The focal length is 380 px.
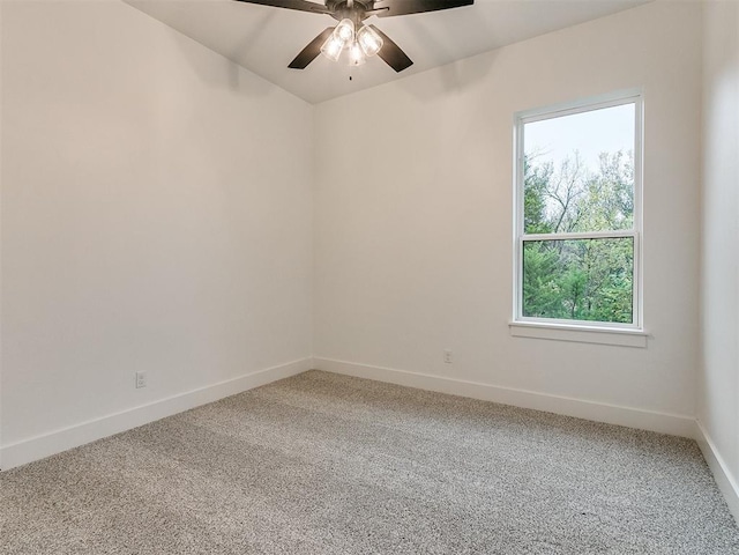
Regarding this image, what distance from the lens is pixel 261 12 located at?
2664 millimetres

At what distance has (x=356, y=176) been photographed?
3.87 m

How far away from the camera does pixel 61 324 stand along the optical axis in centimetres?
228

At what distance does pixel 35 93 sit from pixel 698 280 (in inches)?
163

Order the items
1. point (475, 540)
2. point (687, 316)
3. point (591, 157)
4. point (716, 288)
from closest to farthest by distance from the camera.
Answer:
point (475, 540) → point (716, 288) → point (687, 316) → point (591, 157)

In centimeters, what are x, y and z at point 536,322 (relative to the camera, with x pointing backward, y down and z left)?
(-304, 36, -134)

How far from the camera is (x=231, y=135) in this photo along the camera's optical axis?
3.30m

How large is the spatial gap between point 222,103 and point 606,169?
3101mm

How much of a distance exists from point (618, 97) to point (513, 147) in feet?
2.47

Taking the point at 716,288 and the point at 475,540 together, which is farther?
the point at 716,288

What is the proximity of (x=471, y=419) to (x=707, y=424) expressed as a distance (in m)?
1.35

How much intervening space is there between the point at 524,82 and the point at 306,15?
67.9 inches

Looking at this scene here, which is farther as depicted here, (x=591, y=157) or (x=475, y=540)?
(x=591, y=157)

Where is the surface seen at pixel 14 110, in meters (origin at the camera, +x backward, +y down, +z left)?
(-2.09, -0.92, 1.95)

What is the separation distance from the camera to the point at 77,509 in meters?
1.70

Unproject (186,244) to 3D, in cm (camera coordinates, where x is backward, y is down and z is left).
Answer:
(-296, -26, 143)

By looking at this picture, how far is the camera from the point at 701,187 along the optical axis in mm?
2365

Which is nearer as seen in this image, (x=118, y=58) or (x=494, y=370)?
(x=118, y=58)

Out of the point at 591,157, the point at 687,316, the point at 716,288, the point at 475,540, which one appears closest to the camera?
the point at 475,540

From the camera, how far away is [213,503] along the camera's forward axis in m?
1.75

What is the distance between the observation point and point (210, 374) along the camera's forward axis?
314 cm

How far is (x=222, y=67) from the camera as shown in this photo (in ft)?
10.5

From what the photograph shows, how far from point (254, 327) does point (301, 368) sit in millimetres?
794
